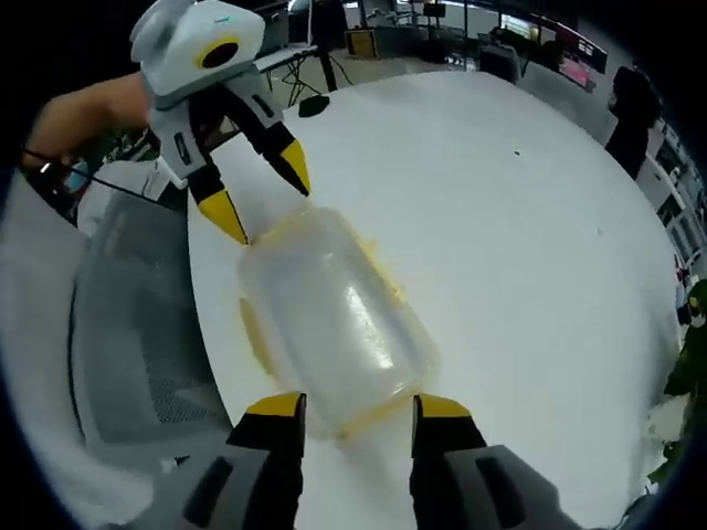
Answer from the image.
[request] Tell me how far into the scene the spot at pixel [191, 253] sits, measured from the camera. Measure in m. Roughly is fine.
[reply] roughly 0.31 meters
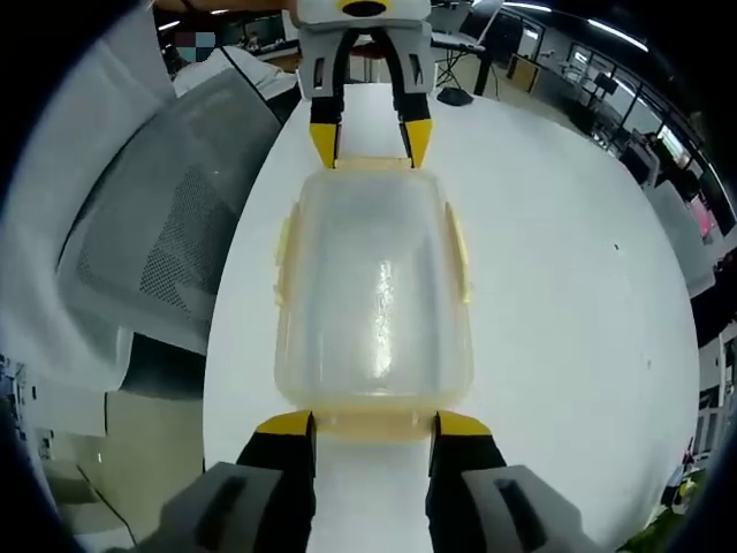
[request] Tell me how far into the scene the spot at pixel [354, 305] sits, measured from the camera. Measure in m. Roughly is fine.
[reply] roughly 0.19 meters
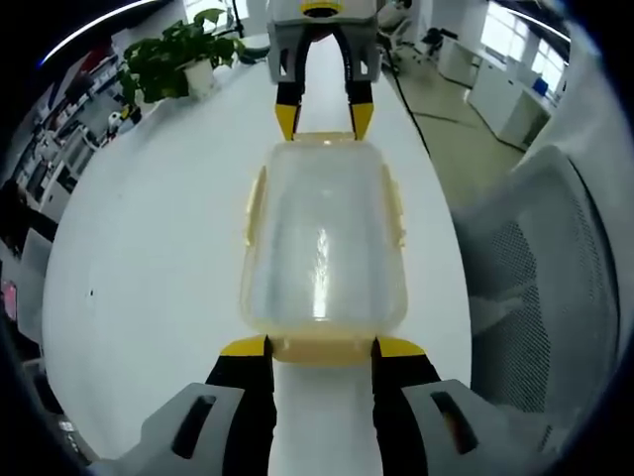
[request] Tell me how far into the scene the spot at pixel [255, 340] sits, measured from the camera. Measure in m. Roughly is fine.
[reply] roughly 0.10 meters
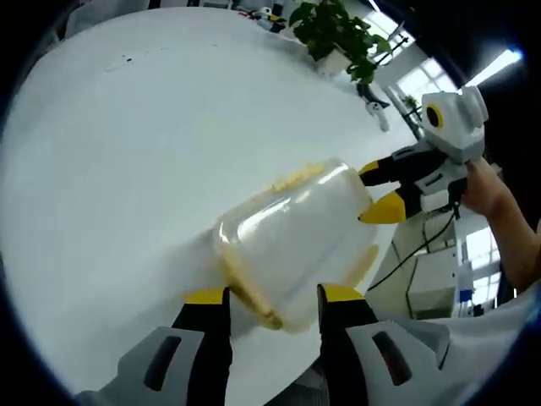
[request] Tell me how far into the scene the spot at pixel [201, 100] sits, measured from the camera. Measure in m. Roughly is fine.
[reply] roughly 0.22 meters
